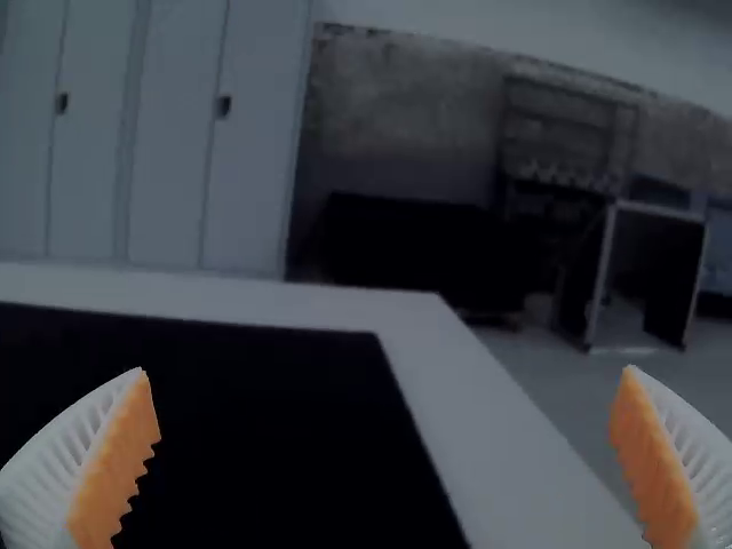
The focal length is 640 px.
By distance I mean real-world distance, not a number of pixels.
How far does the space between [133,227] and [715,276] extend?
4013mm

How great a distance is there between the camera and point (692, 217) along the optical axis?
3.098m

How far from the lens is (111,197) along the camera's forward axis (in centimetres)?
326.0

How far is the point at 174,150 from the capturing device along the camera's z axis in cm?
324.1

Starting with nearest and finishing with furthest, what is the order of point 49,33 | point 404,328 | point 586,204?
point 404,328 < point 49,33 < point 586,204

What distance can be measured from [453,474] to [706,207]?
423.8cm

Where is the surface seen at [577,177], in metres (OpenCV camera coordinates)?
(1.295, -0.693, 3.821)

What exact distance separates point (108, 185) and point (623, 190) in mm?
3390

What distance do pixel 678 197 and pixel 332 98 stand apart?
2.435 meters

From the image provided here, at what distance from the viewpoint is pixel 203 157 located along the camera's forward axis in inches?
129.09

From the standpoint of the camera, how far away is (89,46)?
2952 mm

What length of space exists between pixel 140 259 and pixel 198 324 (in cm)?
276.3

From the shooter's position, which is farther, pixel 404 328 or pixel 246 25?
pixel 246 25

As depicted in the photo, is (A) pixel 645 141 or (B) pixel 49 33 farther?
(A) pixel 645 141

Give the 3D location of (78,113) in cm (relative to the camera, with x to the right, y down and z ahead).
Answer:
(-166.5, -97.0, 306.9)

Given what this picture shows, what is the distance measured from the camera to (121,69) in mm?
3035

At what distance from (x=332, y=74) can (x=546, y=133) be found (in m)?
1.455

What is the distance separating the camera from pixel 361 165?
393.5 cm

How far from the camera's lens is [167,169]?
3.269 meters

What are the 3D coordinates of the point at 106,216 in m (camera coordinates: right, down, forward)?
(-1.519, -0.395, 3.291)

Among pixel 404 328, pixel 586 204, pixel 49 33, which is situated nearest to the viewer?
pixel 404 328

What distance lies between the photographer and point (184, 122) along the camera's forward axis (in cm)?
320.1
